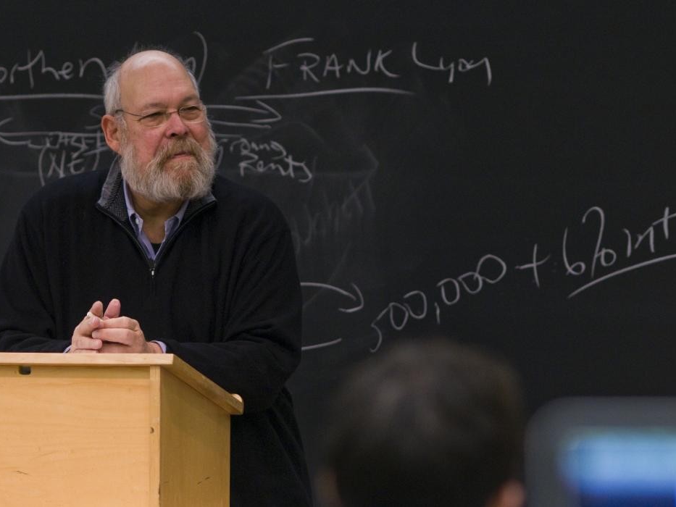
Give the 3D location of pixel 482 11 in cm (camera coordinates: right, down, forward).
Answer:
(52, -87, 876)

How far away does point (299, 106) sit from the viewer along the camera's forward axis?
28.9 ft

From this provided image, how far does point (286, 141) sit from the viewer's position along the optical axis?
28.8ft

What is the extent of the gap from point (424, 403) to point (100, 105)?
7.22 meters

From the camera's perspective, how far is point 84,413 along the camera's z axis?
14.4 feet

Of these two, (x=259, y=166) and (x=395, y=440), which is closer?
(x=395, y=440)

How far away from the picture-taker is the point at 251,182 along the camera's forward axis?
8.79m

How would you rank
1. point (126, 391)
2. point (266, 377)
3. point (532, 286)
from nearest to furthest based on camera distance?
1. point (126, 391)
2. point (266, 377)
3. point (532, 286)

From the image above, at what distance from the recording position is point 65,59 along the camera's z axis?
8.98 metres

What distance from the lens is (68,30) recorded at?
900 centimetres

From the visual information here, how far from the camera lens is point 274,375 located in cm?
554

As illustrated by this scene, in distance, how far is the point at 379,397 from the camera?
1.87 meters

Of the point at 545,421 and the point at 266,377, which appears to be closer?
the point at 545,421

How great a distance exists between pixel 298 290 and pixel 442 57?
2.94 meters

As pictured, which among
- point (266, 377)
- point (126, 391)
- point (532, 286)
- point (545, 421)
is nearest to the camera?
point (545, 421)

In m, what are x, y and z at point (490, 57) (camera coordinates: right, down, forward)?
(0.55, -0.70, 8.72)

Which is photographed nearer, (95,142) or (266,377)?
(266,377)

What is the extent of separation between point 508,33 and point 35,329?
3362mm

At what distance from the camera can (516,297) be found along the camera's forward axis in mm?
8594

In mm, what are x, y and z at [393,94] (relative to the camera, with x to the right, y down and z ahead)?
(197, -570, 8737)

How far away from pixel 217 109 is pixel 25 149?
723 millimetres

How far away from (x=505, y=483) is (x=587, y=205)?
269 inches

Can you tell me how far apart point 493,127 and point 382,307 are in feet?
2.48
